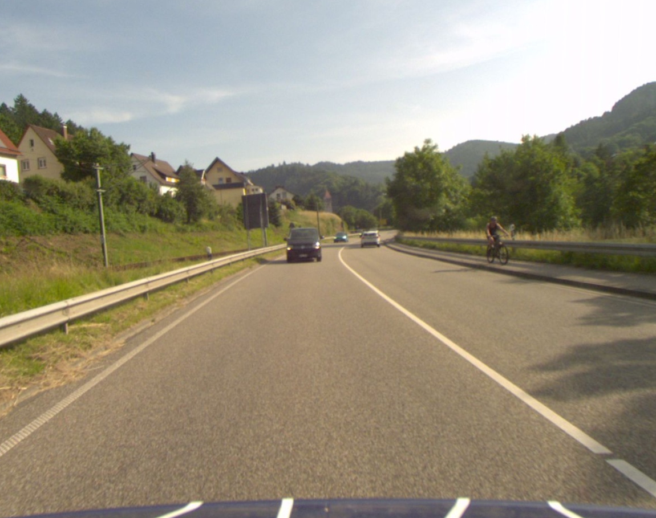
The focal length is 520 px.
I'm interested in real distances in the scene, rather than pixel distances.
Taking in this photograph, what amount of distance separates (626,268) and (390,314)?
7.62 metres

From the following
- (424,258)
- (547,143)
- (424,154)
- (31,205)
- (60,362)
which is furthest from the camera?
(547,143)

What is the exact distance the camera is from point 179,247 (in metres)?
52.1

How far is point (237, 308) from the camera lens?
12.1 metres

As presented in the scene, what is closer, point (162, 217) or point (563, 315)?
point (563, 315)

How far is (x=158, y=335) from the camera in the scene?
889cm

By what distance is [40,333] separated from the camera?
6.45 meters

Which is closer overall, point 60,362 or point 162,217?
point 60,362

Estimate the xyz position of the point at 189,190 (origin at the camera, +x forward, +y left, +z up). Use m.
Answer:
(61.94, 17.30, 8.45)

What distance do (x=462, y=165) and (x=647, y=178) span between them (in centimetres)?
2237

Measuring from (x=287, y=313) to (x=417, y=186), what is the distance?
50.8 m

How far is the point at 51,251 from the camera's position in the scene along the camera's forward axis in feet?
112

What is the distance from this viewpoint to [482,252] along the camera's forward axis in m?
21.5

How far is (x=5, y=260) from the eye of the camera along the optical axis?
99.1 ft

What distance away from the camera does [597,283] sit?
44.2 ft

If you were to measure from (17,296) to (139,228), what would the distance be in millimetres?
42346

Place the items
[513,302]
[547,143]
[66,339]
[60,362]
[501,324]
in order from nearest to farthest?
[60,362], [66,339], [501,324], [513,302], [547,143]

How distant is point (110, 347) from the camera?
302 inches

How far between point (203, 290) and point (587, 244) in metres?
11.8

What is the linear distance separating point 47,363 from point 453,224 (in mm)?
56466

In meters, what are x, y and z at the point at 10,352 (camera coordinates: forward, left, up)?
(5.67, 3.63, -1.06)

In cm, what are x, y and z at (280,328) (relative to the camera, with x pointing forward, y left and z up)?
(923, 90, -123)
